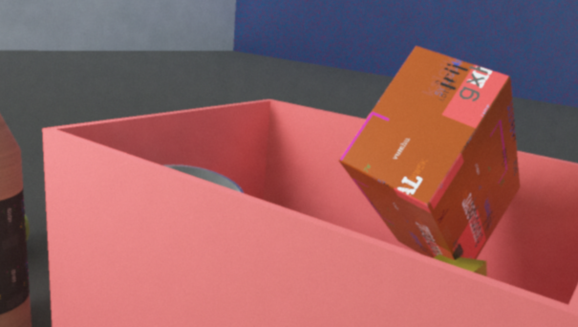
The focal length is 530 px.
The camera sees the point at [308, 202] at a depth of 26 inches.
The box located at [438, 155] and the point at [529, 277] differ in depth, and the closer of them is the box located at [438, 155].
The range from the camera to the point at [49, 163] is 17 inches.
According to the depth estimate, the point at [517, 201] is 20 inches from the camera.
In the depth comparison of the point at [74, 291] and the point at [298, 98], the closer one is the point at [74, 291].
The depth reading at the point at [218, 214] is 13 inches.
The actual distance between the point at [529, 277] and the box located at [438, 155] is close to 11 inches.
